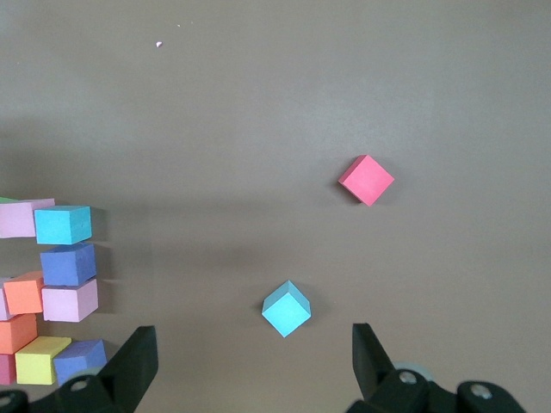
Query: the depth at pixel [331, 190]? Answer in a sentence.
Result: Pixel [331, 190] lies at roughly 59.0cm from the camera.
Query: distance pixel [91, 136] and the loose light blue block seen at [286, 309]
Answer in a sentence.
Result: The distance from pixel [91, 136] to the loose light blue block seen at [286, 309] is 46.0cm.
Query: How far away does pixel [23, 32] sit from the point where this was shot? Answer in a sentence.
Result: Pixel [23, 32] appears at a camera distance of 57.1cm.
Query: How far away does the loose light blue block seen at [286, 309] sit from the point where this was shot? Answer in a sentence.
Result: The distance between the lens and the loose light blue block seen at [286, 309] is 56.3cm.
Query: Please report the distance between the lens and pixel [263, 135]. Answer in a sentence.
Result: The estimated depth of pixel [263, 135] from the camera is 58.1cm.
